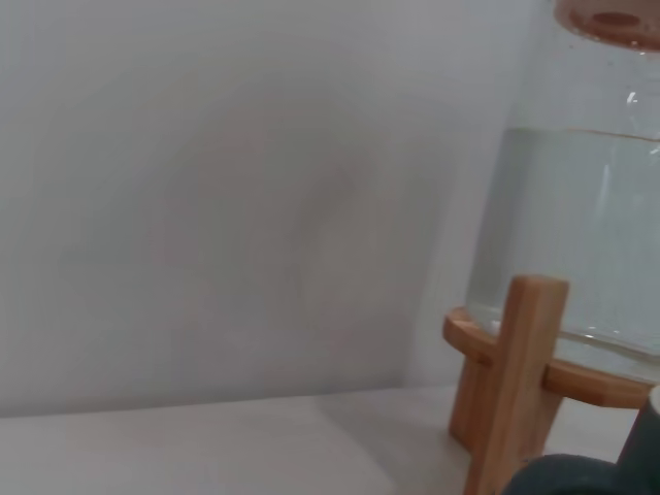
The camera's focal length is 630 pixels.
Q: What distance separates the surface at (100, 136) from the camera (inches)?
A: 13.9 in
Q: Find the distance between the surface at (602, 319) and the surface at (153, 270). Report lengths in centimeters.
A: 26.8 cm
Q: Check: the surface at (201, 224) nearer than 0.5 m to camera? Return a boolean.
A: true
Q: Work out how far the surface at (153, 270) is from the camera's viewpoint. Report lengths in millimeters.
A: 399 mm
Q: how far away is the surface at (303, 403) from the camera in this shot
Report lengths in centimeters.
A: 46.9 cm
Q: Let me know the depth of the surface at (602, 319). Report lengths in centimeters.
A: 35.3 cm
